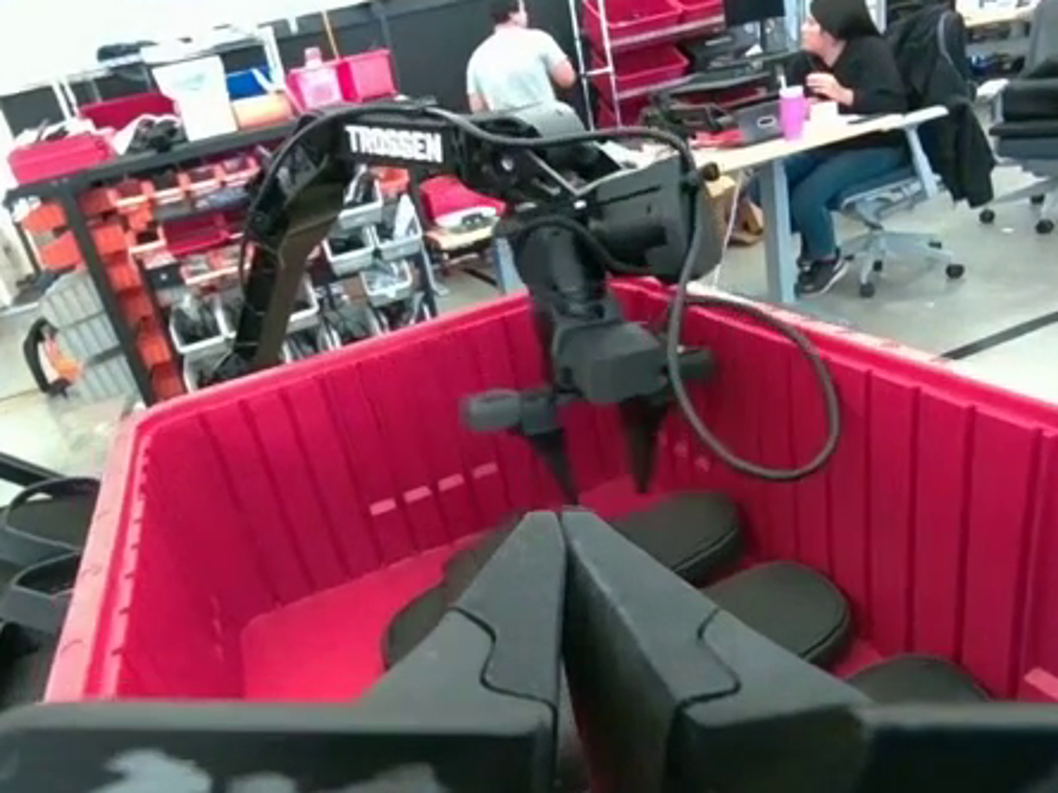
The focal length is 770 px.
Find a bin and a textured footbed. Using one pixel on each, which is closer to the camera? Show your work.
Bin: pixel (1018, 529), depth ≈ 32.7 cm
Textured footbed: pixel (780, 596), depth ≈ 45.7 cm
Comparison: 32.7 < 45.7
Closer to the camera: bin
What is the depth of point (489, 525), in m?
0.67
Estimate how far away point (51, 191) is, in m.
2.49
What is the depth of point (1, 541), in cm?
72.7
